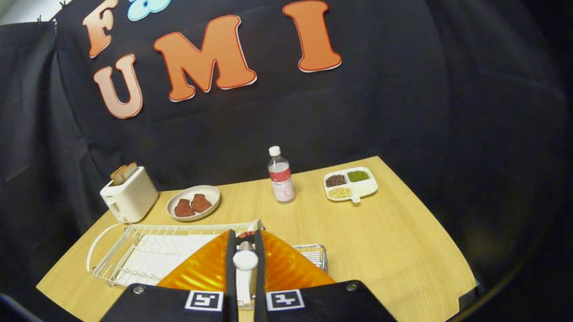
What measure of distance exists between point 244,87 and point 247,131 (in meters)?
0.183

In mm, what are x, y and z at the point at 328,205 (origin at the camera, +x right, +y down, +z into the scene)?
(116, 137, 583)

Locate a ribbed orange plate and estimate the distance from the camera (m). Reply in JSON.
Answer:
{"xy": [287, 269], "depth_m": 0.101}

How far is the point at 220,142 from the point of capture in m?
0.811

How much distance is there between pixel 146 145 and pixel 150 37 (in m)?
0.538

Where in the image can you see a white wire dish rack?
(142, 251)

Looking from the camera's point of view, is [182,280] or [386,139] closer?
[182,280]

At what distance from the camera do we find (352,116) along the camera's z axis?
75.3 centimetres

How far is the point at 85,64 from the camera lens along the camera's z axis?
631 mm

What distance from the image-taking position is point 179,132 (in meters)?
0.796

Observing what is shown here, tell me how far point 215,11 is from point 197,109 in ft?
1.411

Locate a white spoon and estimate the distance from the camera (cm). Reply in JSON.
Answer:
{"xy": [245, 261], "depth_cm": 10.5}

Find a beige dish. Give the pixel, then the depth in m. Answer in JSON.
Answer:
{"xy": [193, 202], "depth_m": 0.673}

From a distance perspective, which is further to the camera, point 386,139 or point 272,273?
point 386,139

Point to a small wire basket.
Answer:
(313, 253)

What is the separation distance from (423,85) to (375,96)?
0.731 feet

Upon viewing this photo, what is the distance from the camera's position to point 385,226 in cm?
45.4

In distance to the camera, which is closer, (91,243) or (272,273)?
(272,273)

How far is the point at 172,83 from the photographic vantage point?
70.1 cm

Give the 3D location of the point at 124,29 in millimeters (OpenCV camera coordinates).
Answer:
(-640, -620, 574)

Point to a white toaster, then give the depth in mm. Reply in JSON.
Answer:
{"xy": [129, 194], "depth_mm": 584}

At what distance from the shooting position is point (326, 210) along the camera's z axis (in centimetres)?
56.5

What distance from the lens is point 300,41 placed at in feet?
2.074
